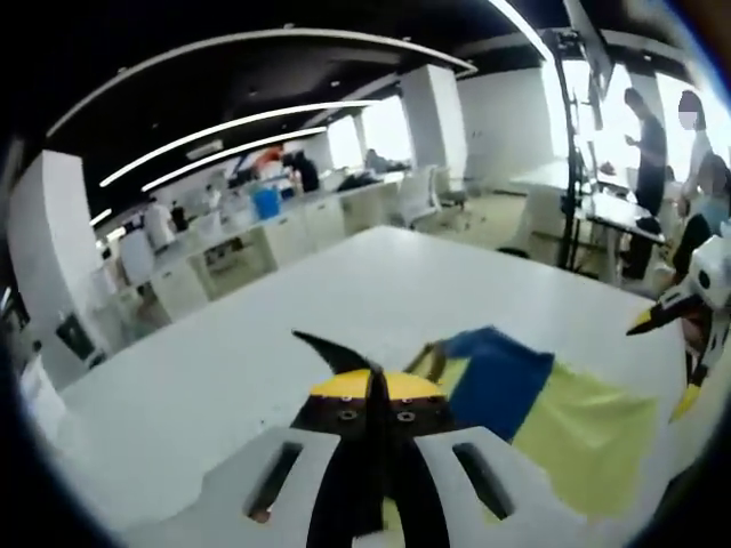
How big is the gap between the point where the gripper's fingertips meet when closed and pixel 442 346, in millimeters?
295

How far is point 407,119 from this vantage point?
4.007m

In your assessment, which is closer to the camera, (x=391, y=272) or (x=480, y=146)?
(x=391, y=272)

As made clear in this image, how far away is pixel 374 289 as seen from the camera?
1.991 ft

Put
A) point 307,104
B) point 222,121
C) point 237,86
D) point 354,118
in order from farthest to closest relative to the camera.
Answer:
1. point 354,118
2. point 307,104
3. point 222,121
4. point 237,86

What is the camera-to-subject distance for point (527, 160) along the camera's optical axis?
341.3cm

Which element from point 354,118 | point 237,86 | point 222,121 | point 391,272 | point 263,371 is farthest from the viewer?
point 354,118

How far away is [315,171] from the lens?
419.9 centimetres

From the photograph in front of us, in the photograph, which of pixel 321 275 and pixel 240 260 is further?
pixel 240 260

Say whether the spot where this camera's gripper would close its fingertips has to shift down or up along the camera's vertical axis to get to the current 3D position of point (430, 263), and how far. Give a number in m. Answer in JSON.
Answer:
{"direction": "up", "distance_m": 0.070}

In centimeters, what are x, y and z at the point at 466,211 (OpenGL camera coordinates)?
(144.5, 91.7, -356.4)

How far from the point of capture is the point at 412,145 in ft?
13.802

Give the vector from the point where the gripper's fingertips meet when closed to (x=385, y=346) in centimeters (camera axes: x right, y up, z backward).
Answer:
(2.2, -8.7, -29.8)

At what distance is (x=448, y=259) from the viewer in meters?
0.673

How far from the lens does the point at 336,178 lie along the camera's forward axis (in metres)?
2.934

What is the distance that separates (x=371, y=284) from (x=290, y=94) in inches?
184.65

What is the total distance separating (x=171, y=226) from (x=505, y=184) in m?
6.128

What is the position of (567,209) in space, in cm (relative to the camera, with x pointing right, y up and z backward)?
(61.8, 19.4, -58.1)

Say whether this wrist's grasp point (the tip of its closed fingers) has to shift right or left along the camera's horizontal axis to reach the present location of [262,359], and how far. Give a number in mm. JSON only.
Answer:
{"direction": "left", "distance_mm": 228}

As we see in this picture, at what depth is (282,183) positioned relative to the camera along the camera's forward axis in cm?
521.6

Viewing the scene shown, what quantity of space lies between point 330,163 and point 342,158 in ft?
1.286

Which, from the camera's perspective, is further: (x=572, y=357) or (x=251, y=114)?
(x=251, y=114)

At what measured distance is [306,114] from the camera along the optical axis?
5.062m

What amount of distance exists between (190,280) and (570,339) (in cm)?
228.0

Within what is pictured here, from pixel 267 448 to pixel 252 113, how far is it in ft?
17.802

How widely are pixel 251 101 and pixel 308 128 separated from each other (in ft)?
9.375

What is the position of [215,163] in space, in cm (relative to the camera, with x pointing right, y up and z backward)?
(-410.7, 273.4, -483.0)
